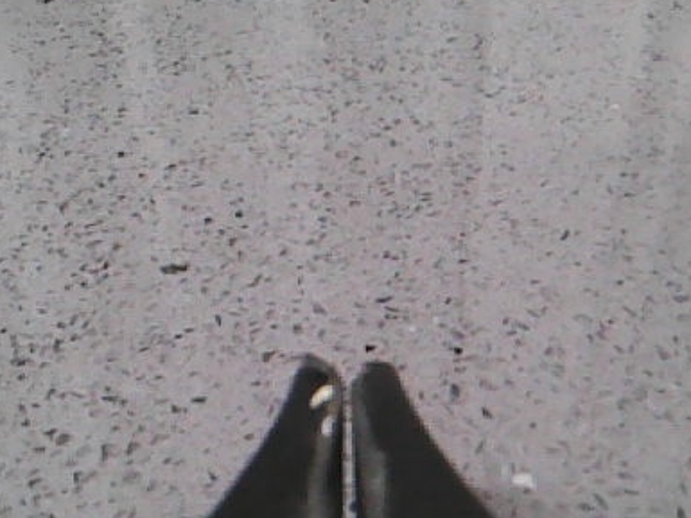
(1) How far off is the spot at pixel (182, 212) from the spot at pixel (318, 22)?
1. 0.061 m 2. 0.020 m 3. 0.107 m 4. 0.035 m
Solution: 3
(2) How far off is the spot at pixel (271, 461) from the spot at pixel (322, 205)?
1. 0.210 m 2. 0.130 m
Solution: 2
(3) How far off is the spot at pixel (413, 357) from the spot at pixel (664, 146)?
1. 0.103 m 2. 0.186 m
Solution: 1
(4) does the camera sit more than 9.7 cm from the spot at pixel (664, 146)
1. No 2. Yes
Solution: 2
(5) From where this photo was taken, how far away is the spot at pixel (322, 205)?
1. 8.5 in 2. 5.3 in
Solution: 1
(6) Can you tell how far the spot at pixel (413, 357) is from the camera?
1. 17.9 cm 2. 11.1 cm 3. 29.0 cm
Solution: 1
